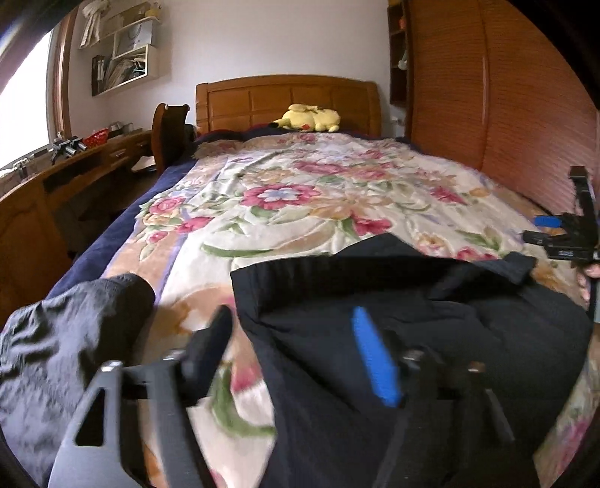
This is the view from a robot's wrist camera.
The spot at pixel <122, 161> vs the spot at pixel <434, 345>: how much deeper into the scene is the first? Say it as you would aloud.
Eighty-eight centimetres
Which is closer to where the photo was taken from, the spot at pixel <113, 128> or the spot at pixel <313, 160>?
The spot at pixel <313, 160>
Measure how far the spot at pixel <313, 160> and the spot at pixel <113, 128> are from each other. Say it as you would aloud.
One hundred sixty-six centimetres
